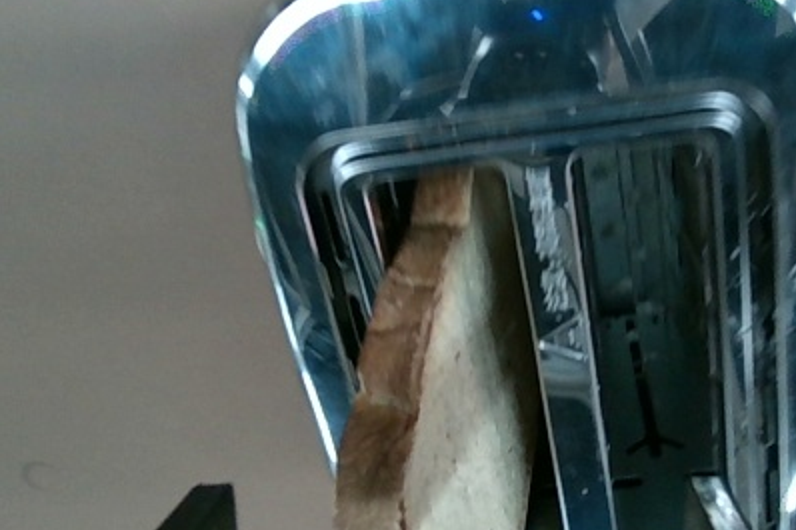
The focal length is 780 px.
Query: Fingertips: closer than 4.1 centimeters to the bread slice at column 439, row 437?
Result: yes
